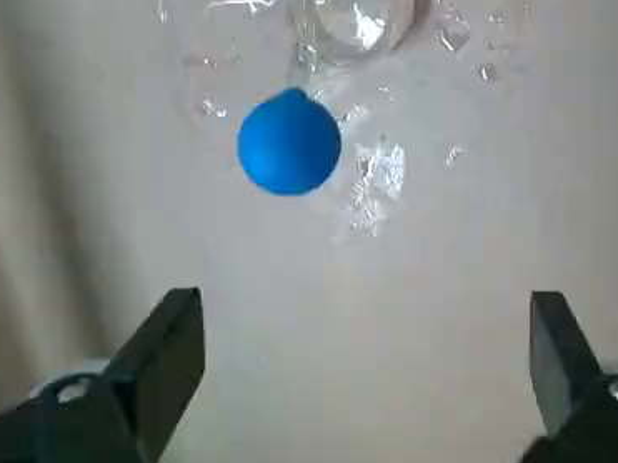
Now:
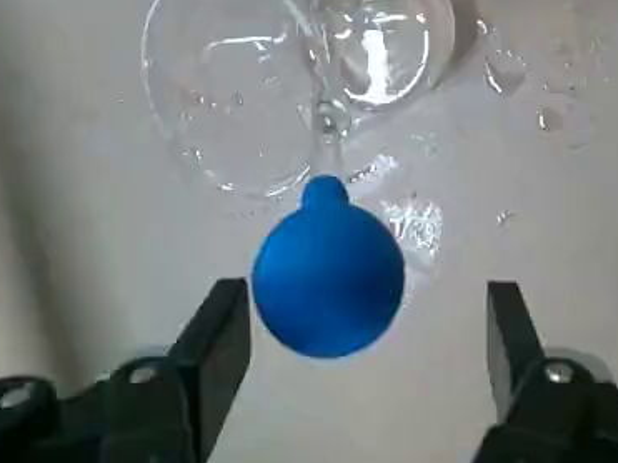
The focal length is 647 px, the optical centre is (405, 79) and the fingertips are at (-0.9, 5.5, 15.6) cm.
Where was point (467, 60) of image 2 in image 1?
[424, 24]
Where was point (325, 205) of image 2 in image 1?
[288, 98]
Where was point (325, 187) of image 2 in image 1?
[290, 91]
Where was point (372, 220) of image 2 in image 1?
[319, 104]
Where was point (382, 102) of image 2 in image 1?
[353, 57]
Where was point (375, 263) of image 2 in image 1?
[321, 136]
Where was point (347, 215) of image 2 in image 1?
[303, 104]
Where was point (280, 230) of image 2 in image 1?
[255, 114]
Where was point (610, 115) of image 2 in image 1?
[536, 67]
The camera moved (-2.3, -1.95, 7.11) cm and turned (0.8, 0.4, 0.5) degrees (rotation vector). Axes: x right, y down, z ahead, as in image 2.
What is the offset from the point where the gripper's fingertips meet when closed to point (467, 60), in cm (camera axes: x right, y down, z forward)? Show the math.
In image 1: (424, 24)
Lens distortion: small
Without the rotation = (424, 24) rotated by (-0.8, -0.4, -0.5) degrees = (419, 33)
Shift in x = 419 - 467 = -48 px
Pixels from centre = 419 - 405 = 14 px
Depth = (focal length * move right - pixels from centre * move ahead) / shift = (647 * (-2.3) - 14 * 7.11) / (-48) = (-1488.1 - 99.54) / (-48) = -1587.64 / (-48) = 33.1 cm
Right of the camera = (x - centre x) * depth / focal length = (467 - 405) * 33.1 / 647 = 3.2 cm
Down from the camera = (y - centre y) * depth / focal length = (60 - 79) * 33.1 / 647 = -1.0 cm
Offset = (right, down, depth) - fingertips = (3.2, -1.0, 33.1) - (-0.9, 5.5, 15.6) = (4.1, -6.5, 17.5) cm
Would the fingertips close on that exact spot? no
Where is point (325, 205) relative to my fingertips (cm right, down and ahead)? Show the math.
In image 1: (288, 98)
Lens distortion: small
Without the rotation = (288, 98) rotated by (-0.8, -0.4, -0.5) degrees = (283, 108)
Shift in y = 108 - 205 = -97 px
Pixels from centre = 108 - 79 = 29 px
Depth = (focal length * move down - pixels from centre * move ahead) / shift = (647 * (-1.95) - 29 * 7.11) / (-97) = (-1261.65 - 206.19) / (-97) = -1467.84 / (-97) = 15.1 cm
Right of the camera = (x - centre x) * depth / focal length = (325 - 405) * 15.1 / 647 = -1.9 cm
Down from the camera = (y - centre y) * depth / focal length = (205 - 79) * 15.1 / 647 = 2.9 cm
Offset = (right, down, depth) - fingertips = (-1.9, 2.9, 15.1) - (-0.9, 5.5, 15.6) = (-1.0, -2.6, -0.5) cm
Would the fingertips close on that exact spot? no
